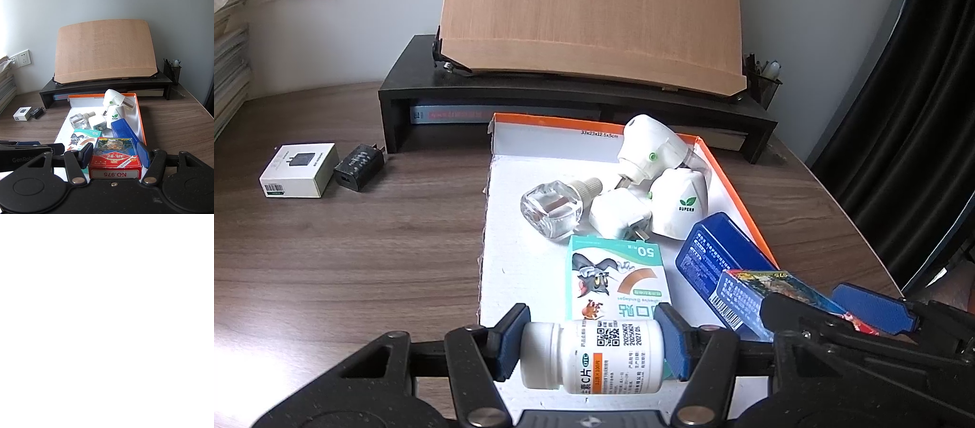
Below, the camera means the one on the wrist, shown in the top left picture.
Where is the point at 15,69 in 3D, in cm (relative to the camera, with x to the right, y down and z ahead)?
(-55.0, -23.7, 56.0)

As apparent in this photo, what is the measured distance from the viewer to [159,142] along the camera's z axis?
275 mm

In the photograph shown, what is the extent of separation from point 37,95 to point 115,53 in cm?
44.5

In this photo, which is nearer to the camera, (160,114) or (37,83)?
(160,114)

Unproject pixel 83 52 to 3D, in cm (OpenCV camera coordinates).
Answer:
(-9.2, -20.8, 43.2)

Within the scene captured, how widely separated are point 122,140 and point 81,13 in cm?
57.2

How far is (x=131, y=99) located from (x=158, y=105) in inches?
4.17

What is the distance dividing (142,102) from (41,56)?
1.785ft

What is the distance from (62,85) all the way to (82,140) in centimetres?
25.0

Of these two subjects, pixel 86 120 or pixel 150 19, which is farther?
pixel 150 19

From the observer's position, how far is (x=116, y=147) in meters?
0.13

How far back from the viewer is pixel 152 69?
1.334 ft

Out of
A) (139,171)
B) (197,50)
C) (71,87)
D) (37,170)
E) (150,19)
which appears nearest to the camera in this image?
(37,170)

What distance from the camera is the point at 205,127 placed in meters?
0.29

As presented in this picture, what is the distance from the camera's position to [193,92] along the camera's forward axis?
64.7cm

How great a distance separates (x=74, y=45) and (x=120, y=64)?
0.654ft

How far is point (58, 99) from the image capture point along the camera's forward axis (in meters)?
0.50

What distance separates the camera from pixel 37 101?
1.691 feet

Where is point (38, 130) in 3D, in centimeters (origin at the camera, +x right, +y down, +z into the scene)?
(-22.5, 7.3, 35.0)

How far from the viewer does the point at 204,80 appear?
0.59 m

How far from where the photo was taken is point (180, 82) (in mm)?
618

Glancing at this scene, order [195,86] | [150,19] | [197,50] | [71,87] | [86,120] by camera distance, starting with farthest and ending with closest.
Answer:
[195,86] → [197,50] → [150,19] → [71,87] → [86,120]

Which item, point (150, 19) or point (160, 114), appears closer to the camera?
point (160, 114)
